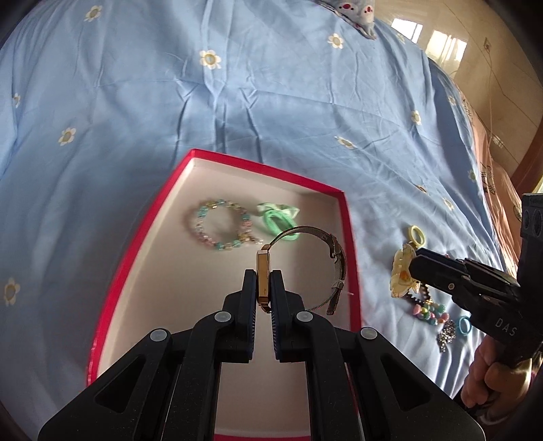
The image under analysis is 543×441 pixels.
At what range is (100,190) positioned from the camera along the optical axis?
22.2 centimetres

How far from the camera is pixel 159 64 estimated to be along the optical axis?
276 millimetres

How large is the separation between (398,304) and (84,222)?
1.305 ft

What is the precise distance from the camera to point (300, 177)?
0.263m

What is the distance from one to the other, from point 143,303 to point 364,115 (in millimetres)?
567

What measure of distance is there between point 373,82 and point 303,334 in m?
0.608

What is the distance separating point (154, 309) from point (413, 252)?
223 mm

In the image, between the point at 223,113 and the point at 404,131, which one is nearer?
the point at 223,113

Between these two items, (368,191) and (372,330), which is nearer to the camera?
(372,330)

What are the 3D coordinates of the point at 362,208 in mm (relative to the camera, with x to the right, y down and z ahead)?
(155, -22, 294)

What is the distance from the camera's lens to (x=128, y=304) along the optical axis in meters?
0.146

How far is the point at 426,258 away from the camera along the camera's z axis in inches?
4.73

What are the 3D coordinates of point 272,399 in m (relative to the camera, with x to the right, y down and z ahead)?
(0.009, 0.146, 0.127)

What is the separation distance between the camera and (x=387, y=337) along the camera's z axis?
0.562 ft

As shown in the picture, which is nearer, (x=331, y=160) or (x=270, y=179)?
(x=270, y=179)

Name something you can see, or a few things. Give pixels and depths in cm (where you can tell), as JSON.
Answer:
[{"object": "red box", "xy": [217, 157], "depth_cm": 25.3}, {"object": "gold wristwatch", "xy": [262, 279], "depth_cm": 11.2}, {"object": "green hair tie", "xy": [278, 221]}, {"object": "pastel bead bracelet", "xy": [221, 223]}]

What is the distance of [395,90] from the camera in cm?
42.1

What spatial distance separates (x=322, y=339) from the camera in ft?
0.210
